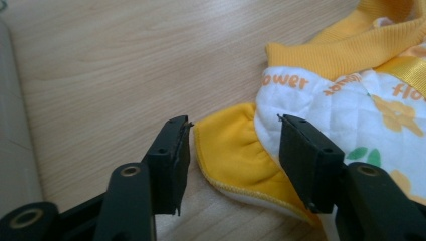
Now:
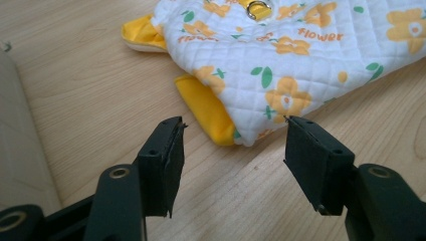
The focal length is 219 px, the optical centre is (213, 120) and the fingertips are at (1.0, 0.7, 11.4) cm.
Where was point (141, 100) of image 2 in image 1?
[165, 102]
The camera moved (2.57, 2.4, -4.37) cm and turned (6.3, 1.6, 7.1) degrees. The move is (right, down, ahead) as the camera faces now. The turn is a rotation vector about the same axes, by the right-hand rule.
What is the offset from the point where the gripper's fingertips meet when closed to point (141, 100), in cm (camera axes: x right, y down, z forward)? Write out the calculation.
In image 1: (165, 102)
Lens distortion: small
With the camera's turn undone = (165, 102) rotated by (-6.3, -1.6, -7.1) degrees = (158, 133)
Parallax in y = 133 - 100 = 33 px
Pixels from centre = 133 - 120 = 13 px
Depth = (focal length * move down - pixels from centre * move ahead) / parallax = (219 * 2.4 - 13 * (-4.37)) / 33 = (525.6 - (-56.81)) / 33 = 582.41 / 33 = 17.6 cm
Right of the camera = (x - centre x) * depth / focal length = (141 - 213) * 17.6 / 219 = -5.8 cm
Down from the camera = (y - centre y) * depth / focal length = (100 - 120) * 17.6 / 219 = -1.6 cm
From the fingertips = (right, down, depth) - fingertips = (-5.8, -1.6, 17.6) - (1.0, 0.7, 11.4) = (-6.8, -2.3, 6.2) cm
Would closing now pinch that exact spot? no
